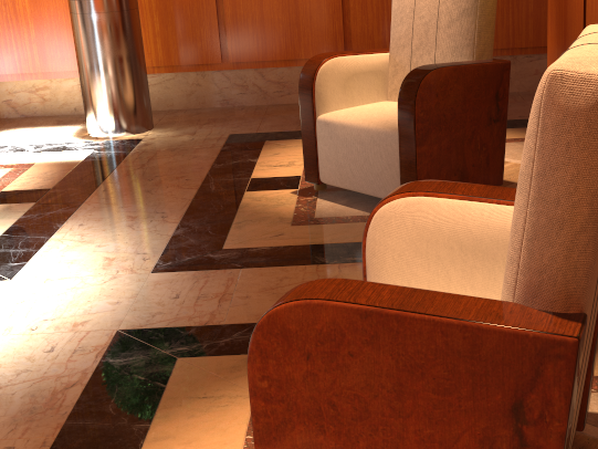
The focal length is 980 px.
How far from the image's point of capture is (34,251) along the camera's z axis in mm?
3901

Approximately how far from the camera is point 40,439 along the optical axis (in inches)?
96.7

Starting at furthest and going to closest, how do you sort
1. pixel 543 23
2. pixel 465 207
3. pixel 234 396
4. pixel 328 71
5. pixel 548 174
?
pixel 543 23 → pixel 328 71 → pixel 234 396 → pixel 465 207 → pixel 548 174

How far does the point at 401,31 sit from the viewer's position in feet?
14.2

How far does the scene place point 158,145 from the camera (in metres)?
5.58

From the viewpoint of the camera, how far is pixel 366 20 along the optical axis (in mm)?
6320

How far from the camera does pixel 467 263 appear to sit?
7.02ft

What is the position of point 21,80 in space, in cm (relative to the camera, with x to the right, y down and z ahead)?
(-180, -94, 660)

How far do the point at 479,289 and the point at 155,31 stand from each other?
4.68 metres

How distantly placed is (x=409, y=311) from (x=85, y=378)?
1.47m

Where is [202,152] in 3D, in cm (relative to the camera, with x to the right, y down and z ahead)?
(-51, -39, 535)

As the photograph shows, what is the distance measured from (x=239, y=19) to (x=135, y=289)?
3331 millimetres

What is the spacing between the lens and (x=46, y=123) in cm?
643

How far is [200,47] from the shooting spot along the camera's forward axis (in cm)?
643

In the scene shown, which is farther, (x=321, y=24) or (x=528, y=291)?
(x=321, y=24)

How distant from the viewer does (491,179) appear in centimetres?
413

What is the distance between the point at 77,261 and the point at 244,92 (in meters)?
3.01

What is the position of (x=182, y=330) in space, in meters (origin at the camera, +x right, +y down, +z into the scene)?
(-0.36, 0.33, 3.04)

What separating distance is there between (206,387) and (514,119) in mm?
3473

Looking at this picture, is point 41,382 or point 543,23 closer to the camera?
point 41,382

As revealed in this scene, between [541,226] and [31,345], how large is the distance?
195 cm

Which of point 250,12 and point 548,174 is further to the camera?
point 250,12

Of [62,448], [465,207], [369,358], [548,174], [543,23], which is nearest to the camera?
[548,174]
